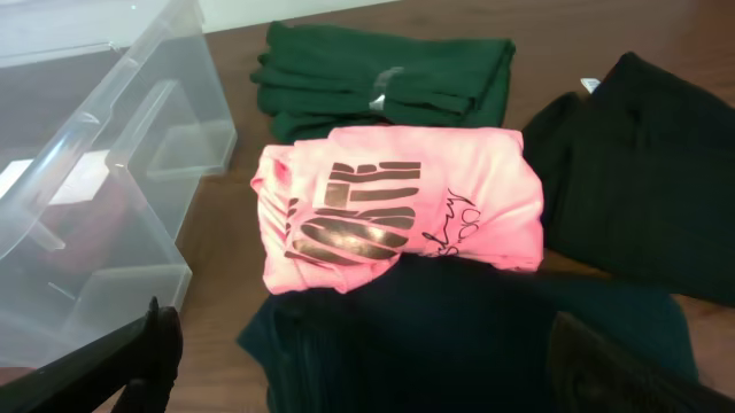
**From where the camera sits, does point x=195, y=96 lie nearer than point x=240, y=45?**
Yes.

**Which object has the greater depth, point x=17, y=166 or point x=432, y=95?**
Point x=17, y=166.

**What's the depth to point x=54, y=383? Give it in inches.**
2.3 in.

**Checking: how far is point x=385, y=184 from my camera right now? Give it in inches.**
9.8 in.

**What's the distance from my viewpoint to point x=645, y=52? Give it in inches.**
14.9 in.

